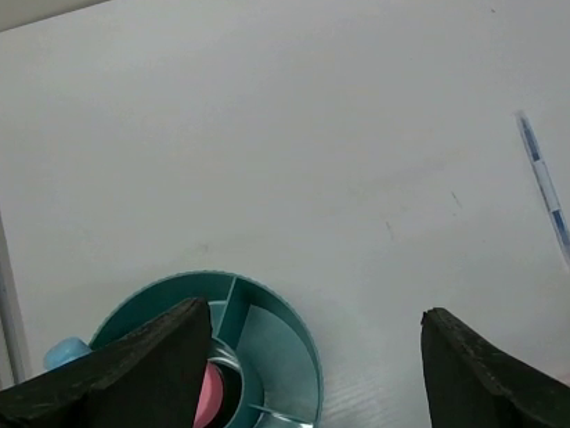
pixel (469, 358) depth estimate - 9.8 centimeters.
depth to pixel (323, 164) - 47.9 centimeters.
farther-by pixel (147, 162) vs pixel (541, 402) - 41.7 centimeters.
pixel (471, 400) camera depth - 9.2 centimeters.
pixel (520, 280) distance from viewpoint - 42.4 centimeters.
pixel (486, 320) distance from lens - 41.4 centimeters.
